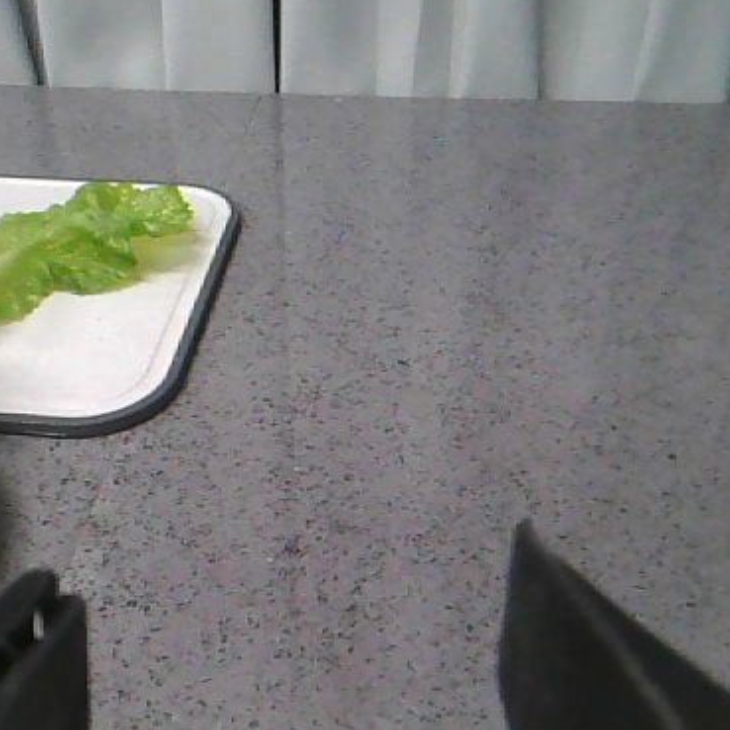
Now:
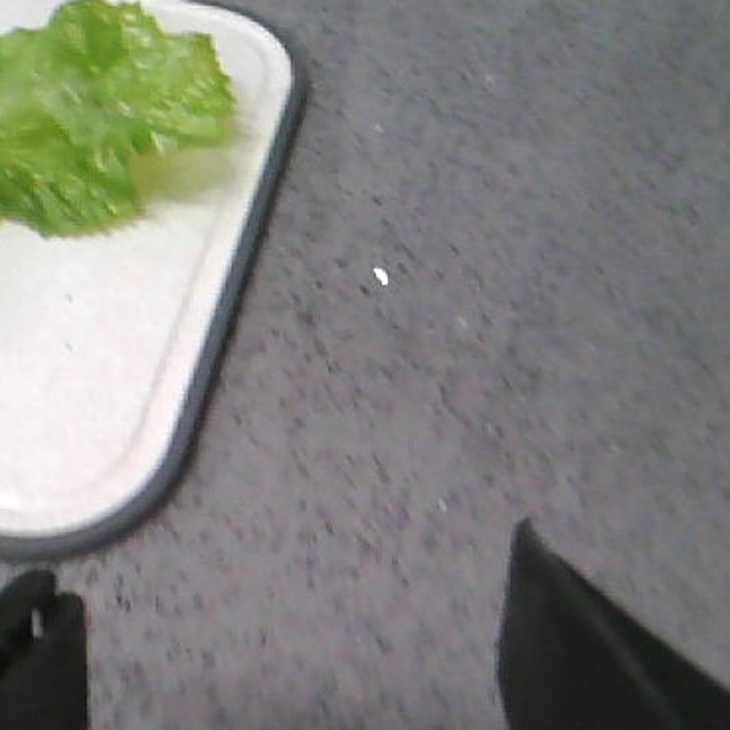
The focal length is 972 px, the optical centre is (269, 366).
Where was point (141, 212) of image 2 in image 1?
[140, 279]
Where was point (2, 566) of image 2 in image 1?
[71, 440]
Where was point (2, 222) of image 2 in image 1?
[54, 292]
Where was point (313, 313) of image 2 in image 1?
[254, 317]
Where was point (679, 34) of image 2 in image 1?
[480, 170]
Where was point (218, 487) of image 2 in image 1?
[200, 395]
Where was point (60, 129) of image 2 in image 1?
[87, 233]
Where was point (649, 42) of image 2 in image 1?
[461, 176]
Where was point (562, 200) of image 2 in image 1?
[409, 252]
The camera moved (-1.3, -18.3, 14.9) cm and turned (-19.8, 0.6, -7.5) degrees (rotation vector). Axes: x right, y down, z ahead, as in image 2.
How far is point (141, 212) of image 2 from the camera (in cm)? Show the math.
Same point in image 1: (140, 279)
Lens distortion: small
With the camera's turn undone = (140, 279) rotated by (19.8, -0.6, 7.5) degrees = (153, -104)
Shift in y = -104 − 212 = -316 px
Pixels from centre = -104 − 366 = -470 px
Depth = (focal length × move down − pixels from centre × move ahead) ÷ shift = (972 × (-18.3) − (-470) × 14.9) ÷ (-316) = (-17787.6 − (-7003)) ÷ (-316) = -10784.6 ÷ (-316) = 34.1 cm
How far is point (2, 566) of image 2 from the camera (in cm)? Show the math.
Same point in image 1: (71, 440)
Lens distortion: small
With the camera's turn undone = (71, 440) rotated by (19.8, -0.6, 7.5) degrees = (67, 69)
Shift in y = 69 − 566 = -497 px
Pixels from centre = 69 − 366 = -297 px
Depth = (focal length × move down − pixels from centre × move ahead) ÷ shift = (972 × (-18.3) − (-297) × 14.9) ÷ (-497) = (-17787.6 − (-4425.3)) ÷ (-497) = -13362.3 ÷ (-497) = 26.9 cm
